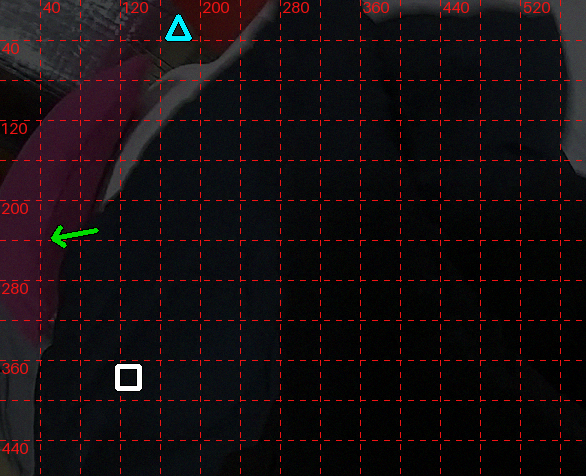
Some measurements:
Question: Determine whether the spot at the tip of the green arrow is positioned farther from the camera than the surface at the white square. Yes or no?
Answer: yes

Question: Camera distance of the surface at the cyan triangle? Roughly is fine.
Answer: Its depth is about 90cm.

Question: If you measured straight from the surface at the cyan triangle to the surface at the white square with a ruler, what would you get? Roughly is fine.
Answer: About 87cm, straight-line.

